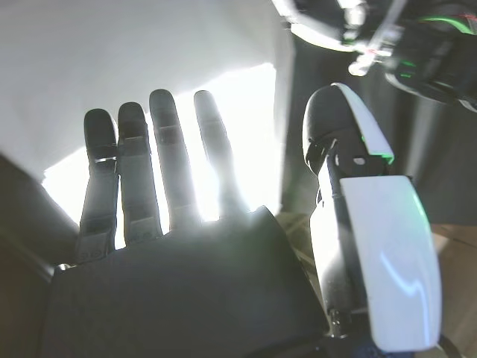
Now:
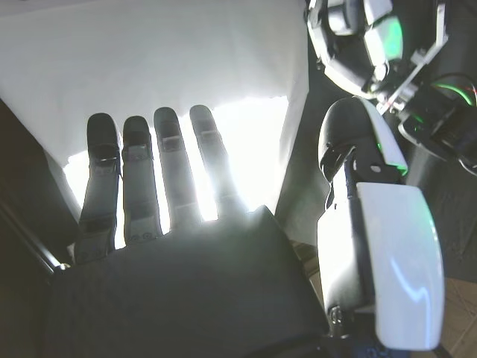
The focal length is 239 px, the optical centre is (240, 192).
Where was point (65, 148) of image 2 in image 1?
[41, 162]
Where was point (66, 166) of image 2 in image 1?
[44, 181]
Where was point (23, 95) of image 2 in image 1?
out of view
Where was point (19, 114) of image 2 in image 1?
out of view
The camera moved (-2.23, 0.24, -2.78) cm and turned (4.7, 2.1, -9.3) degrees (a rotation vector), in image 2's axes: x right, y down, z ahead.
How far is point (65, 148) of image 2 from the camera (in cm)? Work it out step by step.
Same point in image 1: (41, 162)
Lens distortion: too large to triangulate
Depth ~ 31.8 cm
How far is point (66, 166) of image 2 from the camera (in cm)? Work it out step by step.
Same point in image 1: (44, 181)
Lens distortion: too large to triangulate
Depth ~ 32.9 cm
